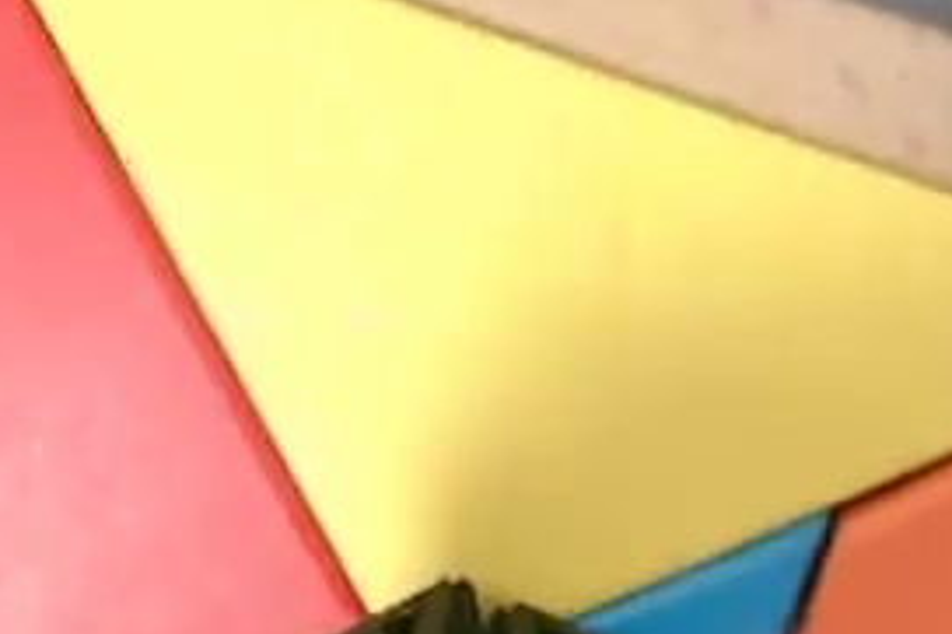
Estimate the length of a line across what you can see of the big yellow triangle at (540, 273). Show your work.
Physical size ≈ 4.0 cm
Edge pixels: (434, 577), (610, 78)
Apparent size = √((610 - 434)² + (577 - 78)²) = 529 px
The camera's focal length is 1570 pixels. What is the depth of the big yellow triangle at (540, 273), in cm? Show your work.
Distance = focal length · physical size / apparent size = 1570 · 4.0 / 529 = 11.9 cm
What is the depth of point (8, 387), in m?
0.119
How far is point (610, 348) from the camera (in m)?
0.117
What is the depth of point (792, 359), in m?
0.116
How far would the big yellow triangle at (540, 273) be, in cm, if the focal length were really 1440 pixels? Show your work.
Distance = focal length · physical size / apparent size = 1440 · 4.0 / 529 = 10.9 cm
